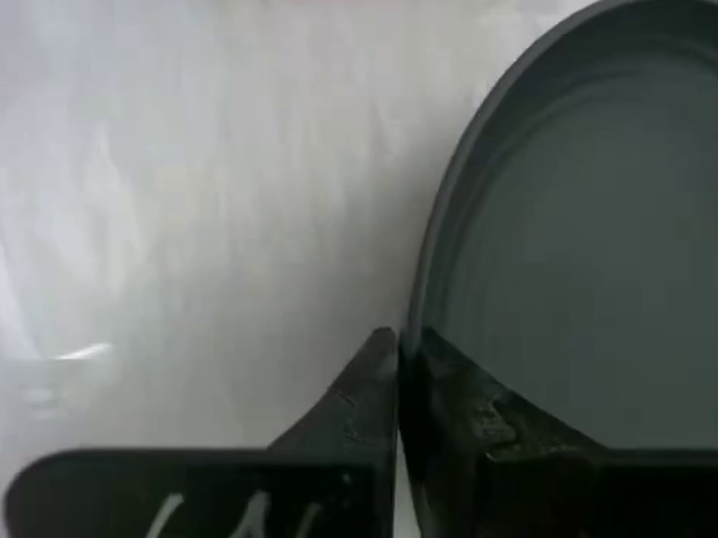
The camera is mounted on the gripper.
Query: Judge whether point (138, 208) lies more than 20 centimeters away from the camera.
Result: no
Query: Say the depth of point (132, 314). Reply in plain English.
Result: Relative to the camera, point (132, 314) sits at a depth of 12.0 centimeters.
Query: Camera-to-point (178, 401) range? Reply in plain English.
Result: Point (178, 401) lies at roughly 12.2 centimeters from the camera.
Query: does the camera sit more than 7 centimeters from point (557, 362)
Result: yes
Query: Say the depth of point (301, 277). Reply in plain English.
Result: Seen from the camera, point (301, 277) lies at a depth of 13.6 centimeters.
